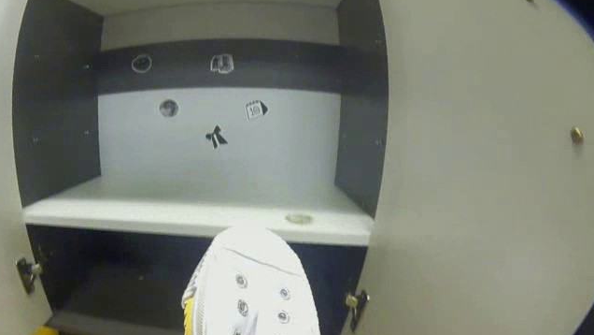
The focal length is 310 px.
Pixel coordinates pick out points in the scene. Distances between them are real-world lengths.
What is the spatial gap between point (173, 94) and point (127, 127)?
0.125 m

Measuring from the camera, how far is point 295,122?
1.935 ft

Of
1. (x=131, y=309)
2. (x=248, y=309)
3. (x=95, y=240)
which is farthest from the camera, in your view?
(x=95, y=240)

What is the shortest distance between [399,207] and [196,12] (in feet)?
1.824

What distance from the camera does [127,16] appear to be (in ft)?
1.639

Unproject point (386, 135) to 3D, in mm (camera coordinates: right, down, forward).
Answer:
(111, -49, 357)

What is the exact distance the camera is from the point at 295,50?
568 millimetres

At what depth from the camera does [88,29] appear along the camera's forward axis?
0.433 metres

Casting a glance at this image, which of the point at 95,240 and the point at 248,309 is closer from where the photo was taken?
the point at 248,309

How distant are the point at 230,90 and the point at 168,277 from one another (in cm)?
42.6

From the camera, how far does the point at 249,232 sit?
0.175 m

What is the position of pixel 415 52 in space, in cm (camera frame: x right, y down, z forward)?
(12.5, -13.4, 26.4)

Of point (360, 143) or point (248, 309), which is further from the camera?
point (360, 143)

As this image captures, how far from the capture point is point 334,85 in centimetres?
58.8

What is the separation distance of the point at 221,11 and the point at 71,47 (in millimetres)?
301

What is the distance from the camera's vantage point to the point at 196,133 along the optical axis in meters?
0.565

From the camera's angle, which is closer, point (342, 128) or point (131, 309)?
point (131, 309)

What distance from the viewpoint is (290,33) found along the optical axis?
0.560 meters

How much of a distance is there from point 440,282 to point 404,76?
22.2 centimetres

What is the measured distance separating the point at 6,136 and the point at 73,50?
0.252 m

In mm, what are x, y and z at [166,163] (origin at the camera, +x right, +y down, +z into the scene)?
(-262, -17, 566)

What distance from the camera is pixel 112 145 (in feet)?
1.774

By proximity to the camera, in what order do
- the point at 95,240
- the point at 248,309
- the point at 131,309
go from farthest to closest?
the point at 95,240 > the point at 131,309 > the point at 248,309
